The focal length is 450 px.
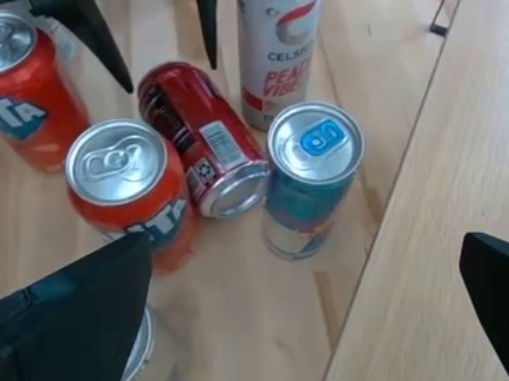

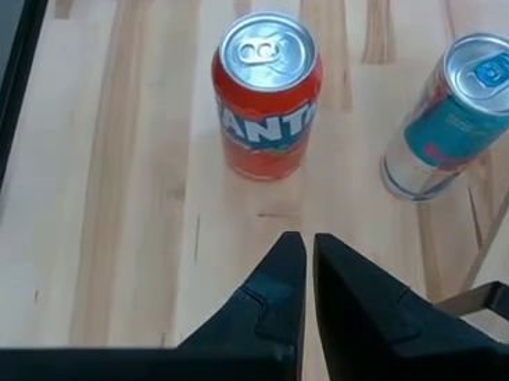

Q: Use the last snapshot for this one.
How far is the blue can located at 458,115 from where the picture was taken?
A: roughly 24.0 cm
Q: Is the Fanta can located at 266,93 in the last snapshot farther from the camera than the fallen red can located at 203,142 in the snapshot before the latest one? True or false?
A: false
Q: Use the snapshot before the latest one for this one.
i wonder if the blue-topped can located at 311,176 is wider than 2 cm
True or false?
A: true
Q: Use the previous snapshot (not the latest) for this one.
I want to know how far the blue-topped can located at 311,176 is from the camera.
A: roughly 23.5 cm
